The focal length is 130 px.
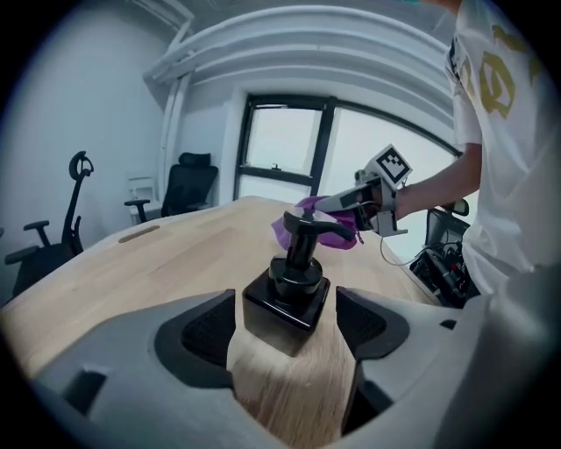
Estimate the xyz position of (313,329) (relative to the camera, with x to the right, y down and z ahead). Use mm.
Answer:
(22, 80, 86)

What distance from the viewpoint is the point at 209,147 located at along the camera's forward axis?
1.133 metres

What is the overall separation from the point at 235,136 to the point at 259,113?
38.4 centimetres

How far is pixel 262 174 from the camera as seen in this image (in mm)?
1379

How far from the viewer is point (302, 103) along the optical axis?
3.409 ft

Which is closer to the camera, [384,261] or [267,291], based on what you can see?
[267,291]

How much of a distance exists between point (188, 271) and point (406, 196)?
40.4cm

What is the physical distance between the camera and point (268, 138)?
1.275m

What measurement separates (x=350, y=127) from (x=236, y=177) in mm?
1311

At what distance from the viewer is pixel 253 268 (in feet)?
0.734

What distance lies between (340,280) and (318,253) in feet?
0.318

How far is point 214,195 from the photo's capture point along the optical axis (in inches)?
49.81

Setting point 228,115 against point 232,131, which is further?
point 232,131

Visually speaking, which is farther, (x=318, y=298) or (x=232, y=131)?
(x=232, y=131)

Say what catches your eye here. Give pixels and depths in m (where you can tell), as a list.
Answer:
- black office chair [189, 185]: 1.049 m
- large dark-framed window [290, 158]

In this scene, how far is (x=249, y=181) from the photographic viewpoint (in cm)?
145.5

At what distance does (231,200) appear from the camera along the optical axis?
1.459m

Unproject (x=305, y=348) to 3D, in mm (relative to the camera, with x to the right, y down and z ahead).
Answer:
(22, 136, 114)
